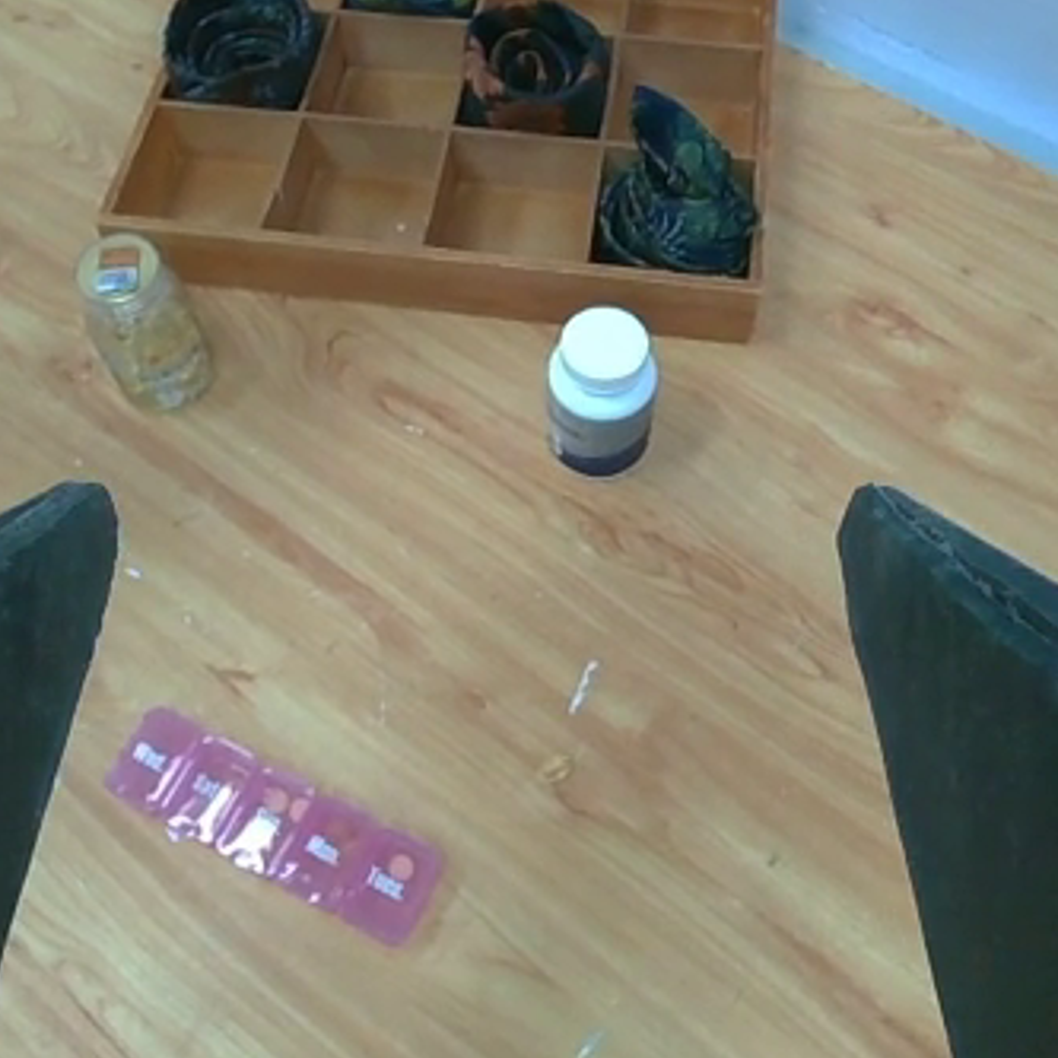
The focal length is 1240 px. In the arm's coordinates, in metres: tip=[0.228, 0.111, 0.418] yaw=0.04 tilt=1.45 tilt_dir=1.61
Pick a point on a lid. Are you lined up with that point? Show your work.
Lid: pixel (605, 347)
Where the gripper would land if lowered vertically: (517, 975)
Error right in the image: about 0.038 m
Error up in the image: about 0.241 m
Image right, in the arm's axes = (cos(yaw), sin(yaw)) = (cos(0.04), sin(0.04)) = (0.999, 0.040)
Image up, in the arm's axes = (-sin(yaw), cos(yaw)) = (-0.040, 0.999)
Move = error right * image right + error up * image up = 0.038 * (0.999, 0.040) + 0.241 * (-0.040, 0.999) = (0.028, 0.242) m
Goal = tip + move = (0.228, 0.111) + (0.028, 0.242) = (0.256, 0.353) m
Length of the move = sqrt(0.028^2 + 0.242^2) = 0.244 m
Lined up (within 0.02 m)? 0.244 >= 0.02, so no
